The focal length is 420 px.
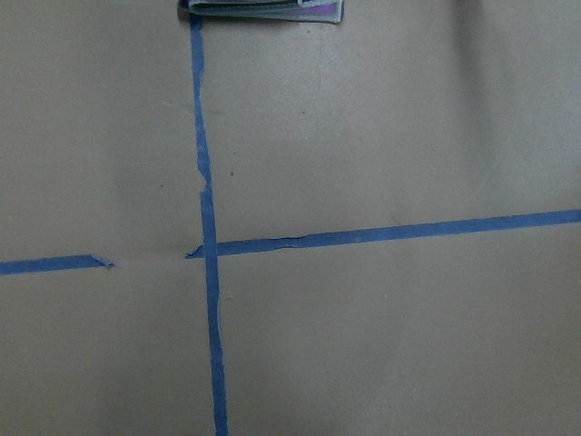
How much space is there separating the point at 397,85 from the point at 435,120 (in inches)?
1.61

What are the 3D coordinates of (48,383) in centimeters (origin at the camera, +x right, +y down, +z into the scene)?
(-18.1, 12.4, 31.1)

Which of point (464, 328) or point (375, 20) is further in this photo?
point (375, 20)

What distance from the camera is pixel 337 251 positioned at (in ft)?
1.058

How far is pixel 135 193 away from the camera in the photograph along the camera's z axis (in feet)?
1.066

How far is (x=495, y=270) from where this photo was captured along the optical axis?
0.322m

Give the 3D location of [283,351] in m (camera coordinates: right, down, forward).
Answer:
(-0.006, 0.101, 0.315)

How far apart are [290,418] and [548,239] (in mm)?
240

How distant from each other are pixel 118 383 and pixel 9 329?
92mm

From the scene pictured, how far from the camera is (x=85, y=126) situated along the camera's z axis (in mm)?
330

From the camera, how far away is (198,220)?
32.4cm

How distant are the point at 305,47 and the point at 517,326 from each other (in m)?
0.273

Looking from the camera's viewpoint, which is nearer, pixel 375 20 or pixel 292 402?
pixel 292 402

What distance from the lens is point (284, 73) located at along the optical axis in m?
0.336

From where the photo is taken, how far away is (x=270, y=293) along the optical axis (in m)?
0.319

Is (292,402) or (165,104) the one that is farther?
(165,104)

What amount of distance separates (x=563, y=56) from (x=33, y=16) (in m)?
0.431

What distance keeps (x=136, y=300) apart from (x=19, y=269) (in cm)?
9.3

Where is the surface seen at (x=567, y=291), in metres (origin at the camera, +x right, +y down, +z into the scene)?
(0.212, 0.057, 0.321)

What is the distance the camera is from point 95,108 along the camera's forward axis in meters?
0.331

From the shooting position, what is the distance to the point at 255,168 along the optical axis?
328 millimetres
